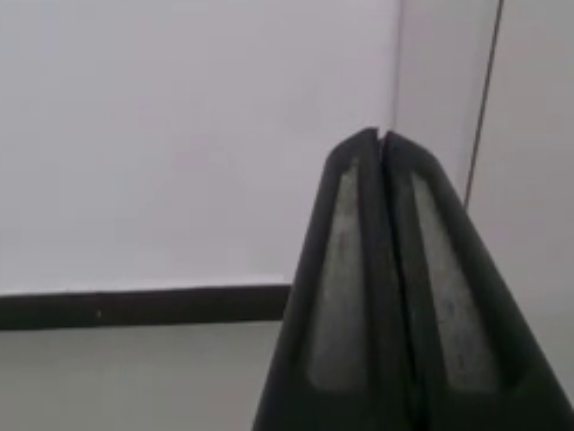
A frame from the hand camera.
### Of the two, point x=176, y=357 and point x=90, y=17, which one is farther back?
point x=176, y=357

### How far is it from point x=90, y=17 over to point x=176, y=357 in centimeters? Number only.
52.5

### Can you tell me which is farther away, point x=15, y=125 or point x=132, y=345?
point x=132, y=345

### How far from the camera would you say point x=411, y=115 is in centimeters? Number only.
79.6

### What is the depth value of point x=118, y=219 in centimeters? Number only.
104.0

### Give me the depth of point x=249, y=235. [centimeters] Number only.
107.4

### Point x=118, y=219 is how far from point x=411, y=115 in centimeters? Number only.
44.7

